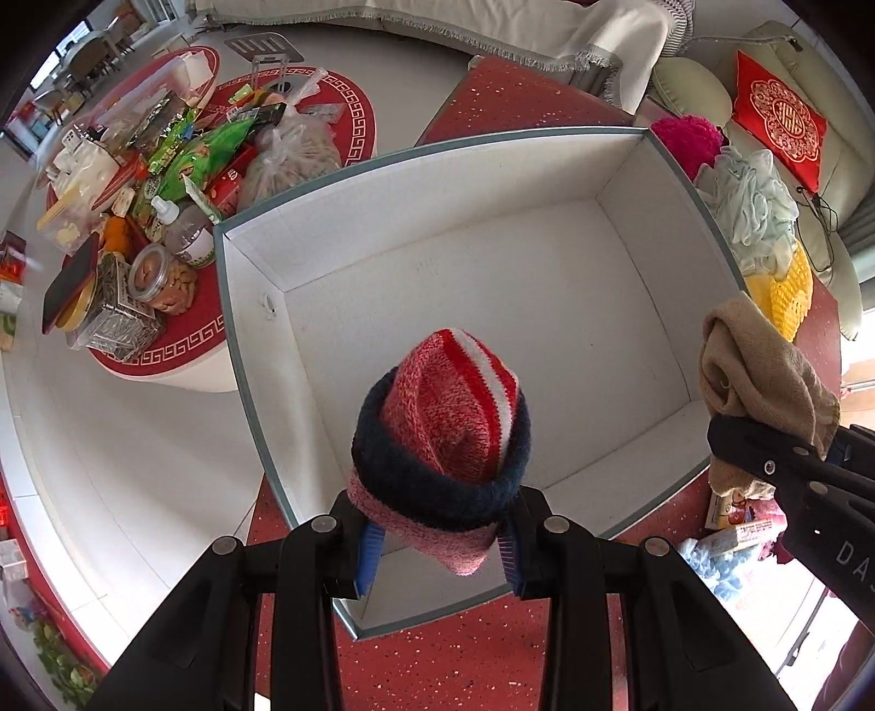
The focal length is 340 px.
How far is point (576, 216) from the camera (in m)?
0.250
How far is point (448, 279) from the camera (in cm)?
23.4
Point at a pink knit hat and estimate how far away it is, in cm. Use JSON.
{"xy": [442, 433], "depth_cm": 7.7}
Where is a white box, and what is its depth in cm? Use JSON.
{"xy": [572, 248], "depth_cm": 24.5}
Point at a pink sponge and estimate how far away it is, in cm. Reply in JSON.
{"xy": [682, 137], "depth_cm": 20.9}
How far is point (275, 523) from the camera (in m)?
0.205
